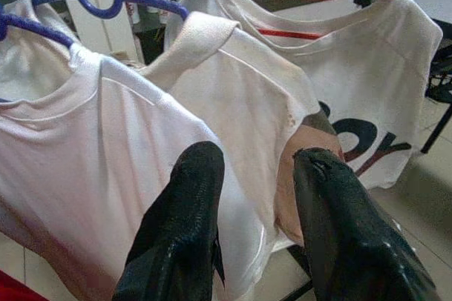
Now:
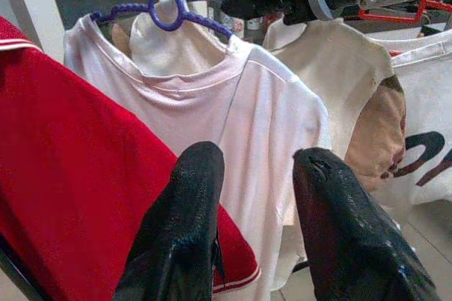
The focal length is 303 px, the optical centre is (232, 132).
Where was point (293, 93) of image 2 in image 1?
[168, 118]
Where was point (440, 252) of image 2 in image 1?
[391, 216]
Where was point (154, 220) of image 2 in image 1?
on the gripper
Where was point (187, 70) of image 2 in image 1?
[41, 91]
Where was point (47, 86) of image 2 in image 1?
out of view
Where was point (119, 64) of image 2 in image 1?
out of view
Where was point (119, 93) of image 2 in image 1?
out of view
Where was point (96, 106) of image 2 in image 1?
out of view
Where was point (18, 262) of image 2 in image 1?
out of view
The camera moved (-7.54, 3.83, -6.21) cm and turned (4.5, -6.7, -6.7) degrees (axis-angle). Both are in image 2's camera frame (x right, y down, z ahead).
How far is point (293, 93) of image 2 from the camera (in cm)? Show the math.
Same point in image 1: (168, 118)
Lens distortion: small
Without the rotation = (168, 118) rotated by (-4.5, 6.7, 6.7) degrees = (205, 137)
Parallax in x = 205 - 293 = -88 px
Pixels from centre = 205 - 232 = -27 px
Depth = (focal length · move right - pixels from centre · move ahead) / parallax = (303 · (-7.54) - (-27) · (-6.21)) / (-88) = (-2284.62 - 167.67) / (-88) = -2452.29 / (-88) = 27.9 cm
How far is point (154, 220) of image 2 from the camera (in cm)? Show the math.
Same point in image 1: it moves with the camera, so can't triangulate
Estimated depth ≈ 6.6 cm
